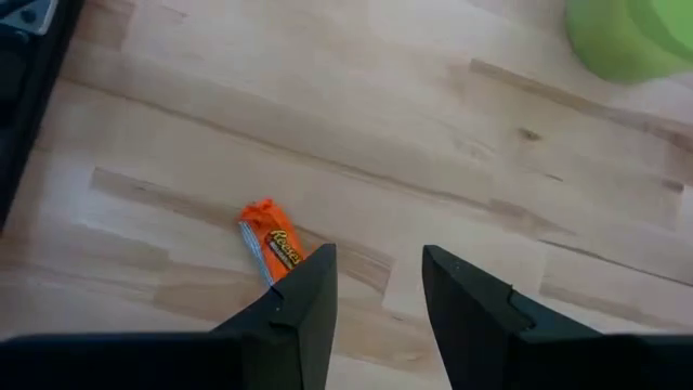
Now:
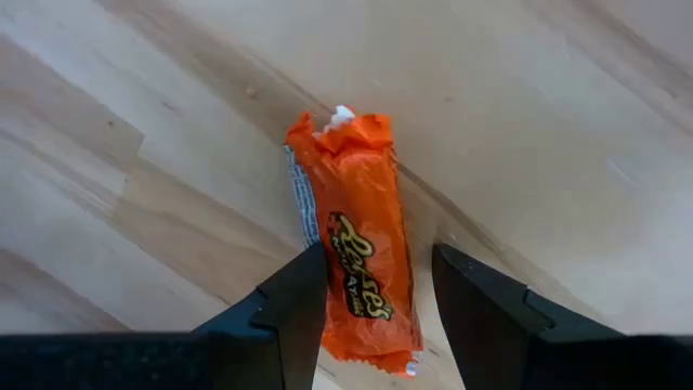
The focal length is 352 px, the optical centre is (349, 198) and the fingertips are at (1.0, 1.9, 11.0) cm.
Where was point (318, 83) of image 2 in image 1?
[238, 202]
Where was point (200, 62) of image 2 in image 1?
[190, 210]
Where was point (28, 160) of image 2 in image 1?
[102, 287]
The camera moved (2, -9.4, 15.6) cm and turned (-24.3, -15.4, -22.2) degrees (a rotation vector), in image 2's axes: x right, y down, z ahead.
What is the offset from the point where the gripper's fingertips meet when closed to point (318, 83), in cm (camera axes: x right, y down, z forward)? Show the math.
Same point in image 1: (238, 202)
Lens distortion: small
Without the rotation = (238, 202) rotated by (24.3, 15.4, 22.2) degrees = (366, 22)
Shift in y = 22 - 83 = -61 px
Pixels from centre = 22 - 198 = -176 px
Depth = (focal length · move down - pixels from centre · move ahead) / shift = (352 · (-9.4) - (-176) · 15.6) / (-61) = (-3308.8 - (-2745.6)) / (-61) = -563.2 / (-61) = 9.2 cm
Right of the camera = (x - centre x) · depth / focal length = (318 - 349) · 9.2 / 352 = -0.8 cm
Down from the camera = (y - centre y) · depth / focal length = (83 - 198) · 9.2 / 352 = -3.0 cm
From the fingertips = (right, down, depth) - fingertips = (-0.8, -3.0, 9.2) - (1.0, 1.9, 11.0) = (-1.8, -4.9, -1.8) cm
If I closed now, would that point be between the fingertips? no
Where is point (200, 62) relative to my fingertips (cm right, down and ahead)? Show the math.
Same point in image 1: (190, 210)
Lens distortion: small
Without the rotation = (190, 210) rotated by (24.3, 15.4, 22.2) degrees = (319, 15)
Shift in x = 319 - 200 = 119 px
Pixels from centre = 319 - 349 = -30 px
Depth = (focal length · move right - pixels from centre · move ahead) / shift = (352 · 2 - (-30) · 15.6) / 119 = (704 - (-468)) / 119 = 1172 / 119 = 9.8 cm
Right of the camera = (x - centre x) · depth / focal length = (200 - 349) · 9.8 / 352 = -4.1 cm
Down from the camera = (y - centre y) · depth / focal length = (62 - 198) · 9.8 / 352 = -3.8 cm
From the fingertips = (right, down, depth) - fingertips = (-4.1, -3.8, 9.8) - (1.0, 1.9, 11.0) = (-5.1, -5.7, -1.2) cm
If I closed now, would that point be between the fingertips? no
